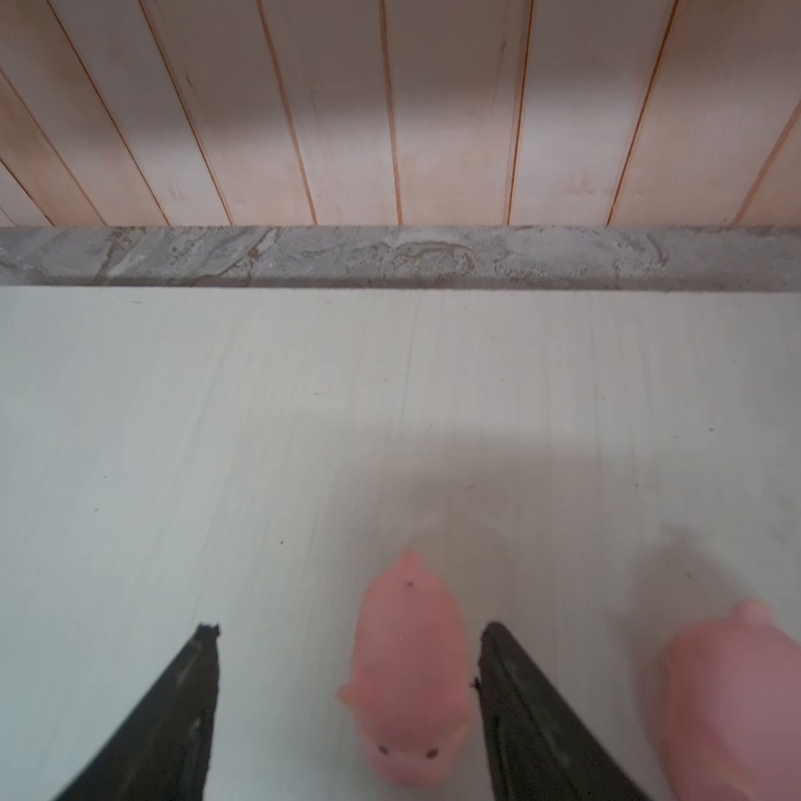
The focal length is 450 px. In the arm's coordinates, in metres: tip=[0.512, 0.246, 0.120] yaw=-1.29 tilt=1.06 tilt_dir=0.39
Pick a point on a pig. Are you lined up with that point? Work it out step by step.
Pig: at (406, 664)
Going straight down, the gripper lands at: (374, 660)
Offset right in the picture ≈ 0.009 m
Offset up in the picture ≈ -0.001 m
Picture right, in the arm's axes = (cos(yaw), sin(yaw)) = (cos(-1.29), sin(-1.29)) = (0.277, -0.961)
Picture up, in the arm's axes = (-sin(yaw), cos(yaw)) = (0.961, 0.277)
Move = offset right × picture right + offset up × picture up = 0.009 × (0.277, -0.961) + (-0.001) × (0.961, 0.277) = (0.002, -0.009) m
New position = tip + move = (0.512, 0.246) + (0.002, -0.009) = (0.514, 0.237) m
Length of the move = √(0.002² + (-0.009)²) = 0.009 m
Lined up (within 0.02 m)? 0.009 < 0.02, so yes
